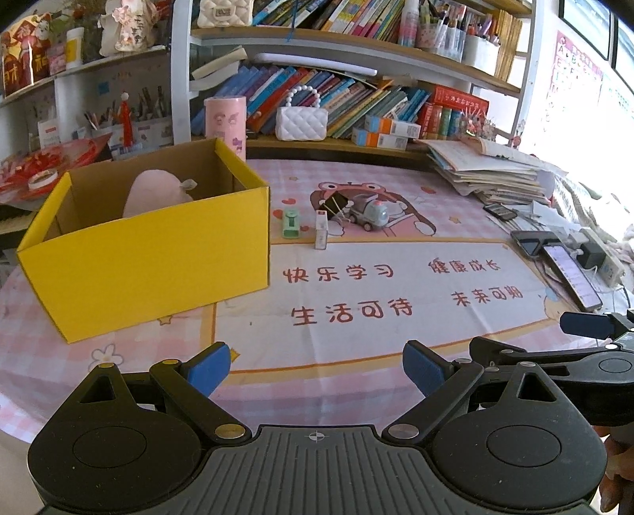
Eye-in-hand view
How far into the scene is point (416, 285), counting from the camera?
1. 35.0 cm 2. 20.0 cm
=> 1. 35.0 cm
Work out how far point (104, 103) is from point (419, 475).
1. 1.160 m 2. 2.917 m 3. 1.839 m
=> 1. 1.160 m
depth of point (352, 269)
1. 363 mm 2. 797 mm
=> 1. 363 mm
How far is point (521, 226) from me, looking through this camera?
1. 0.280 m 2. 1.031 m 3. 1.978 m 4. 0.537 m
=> 4. 0.537 m
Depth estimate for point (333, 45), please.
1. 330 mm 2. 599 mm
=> 2. 599 mm
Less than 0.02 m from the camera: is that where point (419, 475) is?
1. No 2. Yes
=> 1. No
